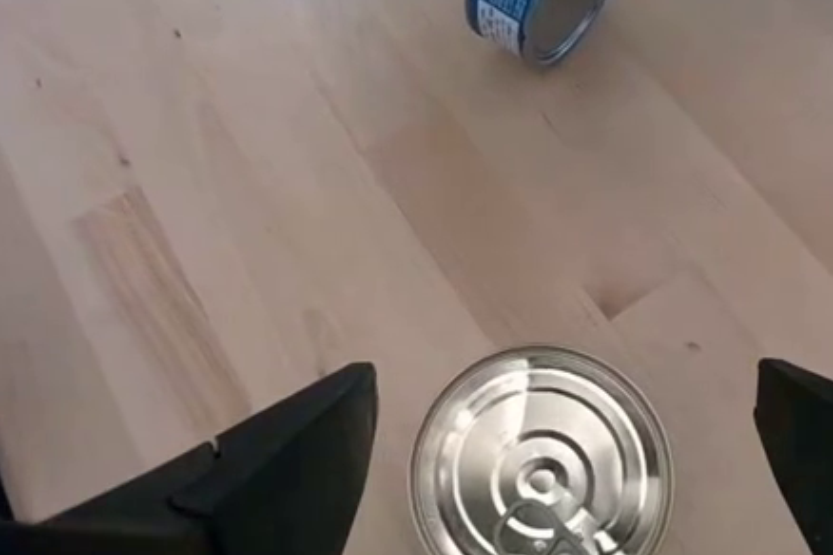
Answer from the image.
**Question:** What is the depth value of the can @ [541, 476]? Give it in millimetres. Number only.
**Answer:** 204

**Question:** am I lined up on the can @ [541, 476] to within 31mm
**Answer:** no

